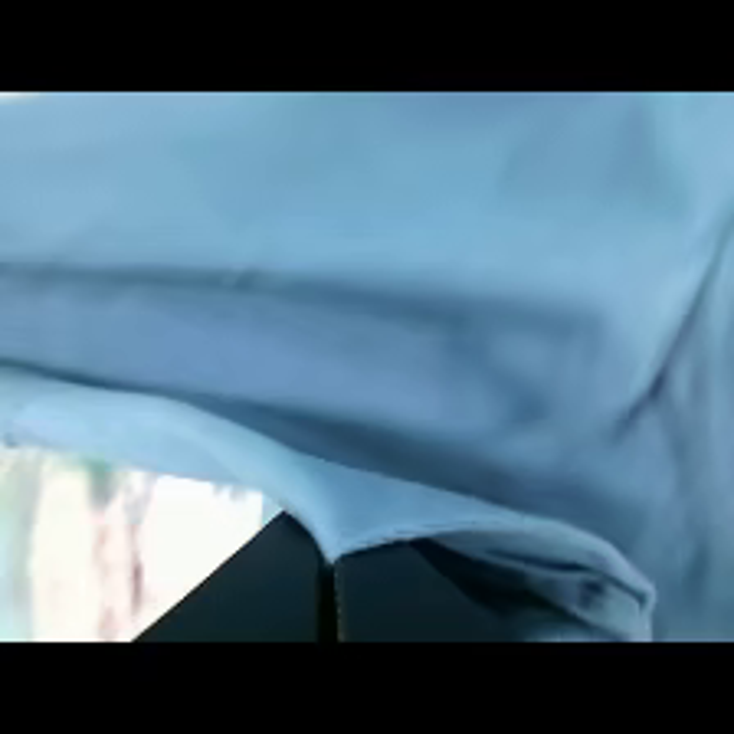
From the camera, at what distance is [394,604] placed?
13.1 centimetres

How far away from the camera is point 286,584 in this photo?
0.451ft

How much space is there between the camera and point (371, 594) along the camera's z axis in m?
0.136

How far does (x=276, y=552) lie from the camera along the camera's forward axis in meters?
0.152

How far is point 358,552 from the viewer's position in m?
0.154

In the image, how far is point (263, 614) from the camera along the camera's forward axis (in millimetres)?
128

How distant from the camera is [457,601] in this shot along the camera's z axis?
13.3 centimetres
